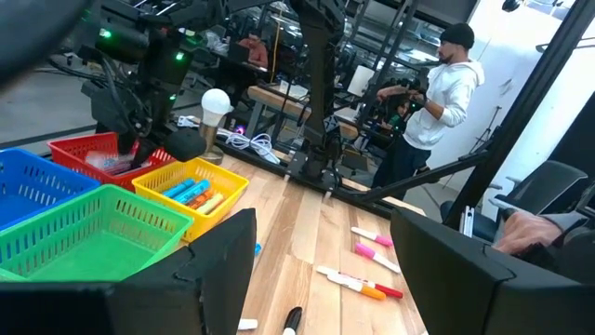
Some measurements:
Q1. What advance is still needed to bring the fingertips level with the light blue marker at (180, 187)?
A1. 13 inches

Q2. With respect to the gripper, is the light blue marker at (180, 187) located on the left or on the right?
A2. left

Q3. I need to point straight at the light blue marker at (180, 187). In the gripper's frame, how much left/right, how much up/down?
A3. left: 8 inches and down: 5 inches

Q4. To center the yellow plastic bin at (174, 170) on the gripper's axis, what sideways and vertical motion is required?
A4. left: 8 inches and down: 4 inches

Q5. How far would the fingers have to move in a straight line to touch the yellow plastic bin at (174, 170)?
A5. 16 inches

